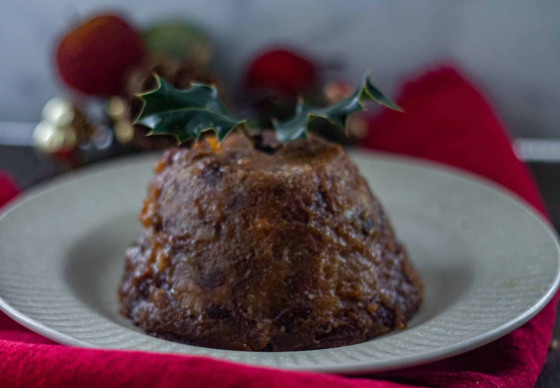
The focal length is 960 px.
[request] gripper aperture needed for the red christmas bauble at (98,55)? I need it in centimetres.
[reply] 4.9cm
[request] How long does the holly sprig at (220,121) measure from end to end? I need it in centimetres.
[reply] 10.6cm
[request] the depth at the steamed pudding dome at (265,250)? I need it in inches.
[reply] 14.8in
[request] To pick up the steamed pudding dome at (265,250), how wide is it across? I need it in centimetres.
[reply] 10.9cm
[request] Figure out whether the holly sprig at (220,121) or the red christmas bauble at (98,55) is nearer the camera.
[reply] the holly sprig
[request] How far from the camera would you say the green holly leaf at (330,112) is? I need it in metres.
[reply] 0.393m
